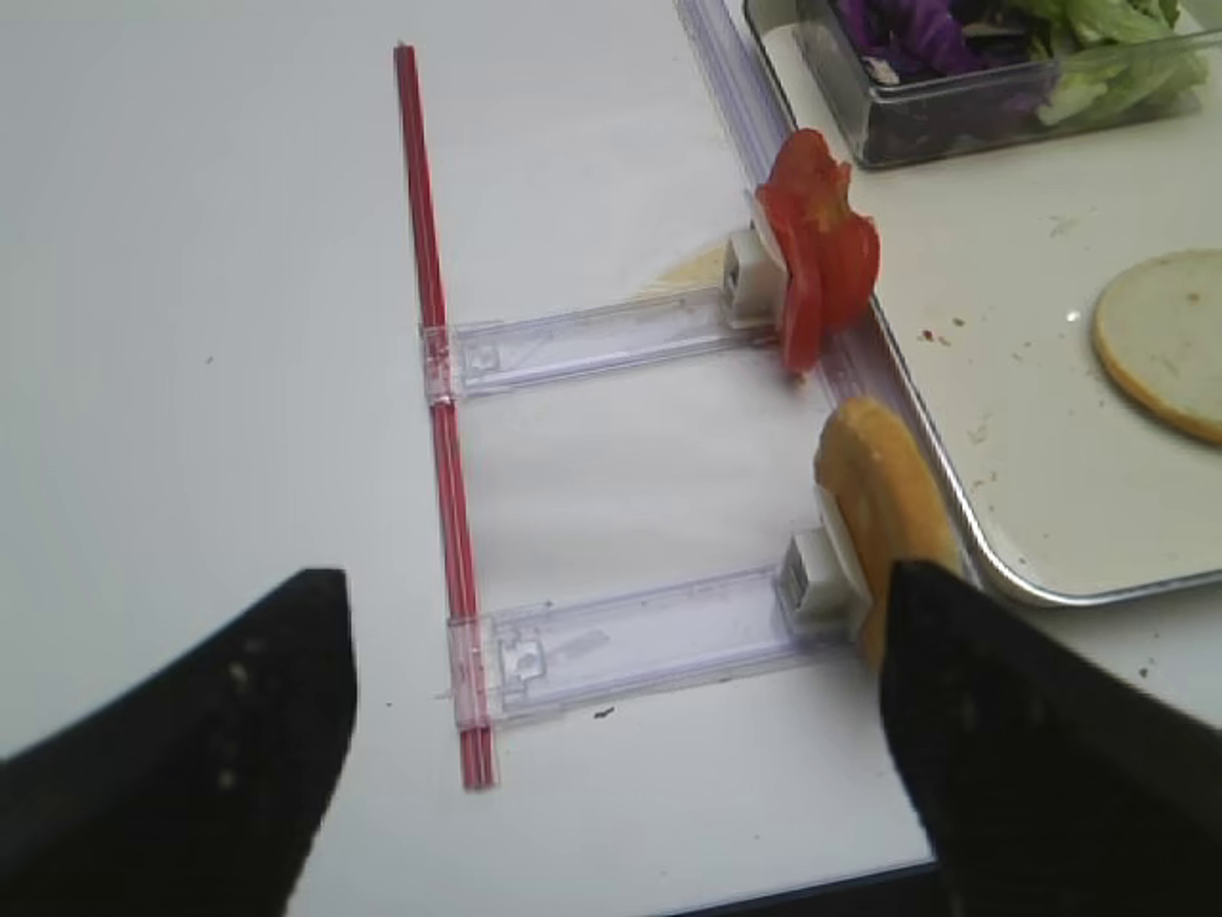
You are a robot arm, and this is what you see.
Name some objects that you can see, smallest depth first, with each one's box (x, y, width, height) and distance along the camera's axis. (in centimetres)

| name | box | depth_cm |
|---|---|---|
| round flat bread | [815, 397, 147, 272] | 26.2 |
| clear plastic strip | [451, 567, 399, 161] | 33.4 |
| metal tray | [745, 0, 477, 608] | 35.8 |
| red tomato slice | [756, 130, 124, 243] | 37.0 |
| round flat bread | [1092, 250, 130, 193] | 38.3 |
| clear plastic strip | [424, 287, 351, 116] | 40.8 |
| clear plastic container | [798, 0, 424, 168] | 43.6 |
| green lettuce | [1010, 0, 199, 126] | 44.0 |
| purple cabbage | [840, 0, 145, 78] | 46.2 |

